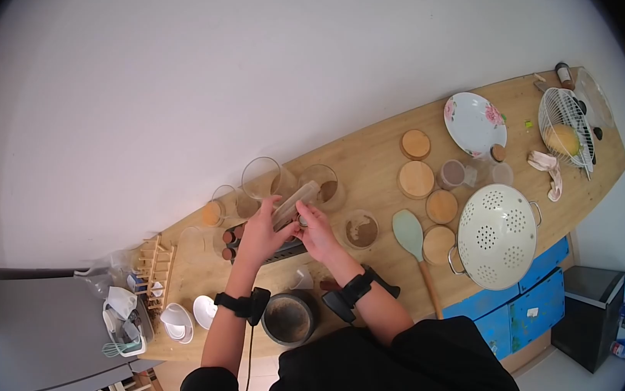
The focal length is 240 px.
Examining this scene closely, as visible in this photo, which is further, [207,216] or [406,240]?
[207,216]

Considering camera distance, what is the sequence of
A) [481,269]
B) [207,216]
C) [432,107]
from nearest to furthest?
1. [481,269]
2. [432,107]
3. [207,216]

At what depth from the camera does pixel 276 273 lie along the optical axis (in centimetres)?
62.6

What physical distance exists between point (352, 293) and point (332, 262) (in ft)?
0.214

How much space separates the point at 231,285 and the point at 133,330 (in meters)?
0.804

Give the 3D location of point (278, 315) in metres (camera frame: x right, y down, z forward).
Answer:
(-0.086, 0.305, 0.542)

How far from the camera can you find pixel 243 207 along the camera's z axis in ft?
2.226

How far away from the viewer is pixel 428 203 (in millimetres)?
541

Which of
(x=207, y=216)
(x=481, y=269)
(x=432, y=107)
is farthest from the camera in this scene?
(x=207, y=216)

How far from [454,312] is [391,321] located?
794 millimetres

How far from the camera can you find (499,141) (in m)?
0.502

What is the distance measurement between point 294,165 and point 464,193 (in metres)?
0.466

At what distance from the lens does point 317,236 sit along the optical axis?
16.22 inches

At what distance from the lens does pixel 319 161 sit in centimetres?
64.4

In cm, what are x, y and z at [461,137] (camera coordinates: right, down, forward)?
(41.4, -17.3, 55.1)

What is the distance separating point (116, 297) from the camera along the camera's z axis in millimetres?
649

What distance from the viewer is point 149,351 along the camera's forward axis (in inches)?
28.47

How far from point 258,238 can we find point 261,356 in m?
0.463

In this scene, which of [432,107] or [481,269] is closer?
[481,269]

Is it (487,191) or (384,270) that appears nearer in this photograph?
(487,191)

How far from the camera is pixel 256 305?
1.207ft

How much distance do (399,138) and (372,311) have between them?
447mm

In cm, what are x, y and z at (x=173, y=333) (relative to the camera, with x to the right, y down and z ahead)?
(-47.9, 46.5, 60.7)
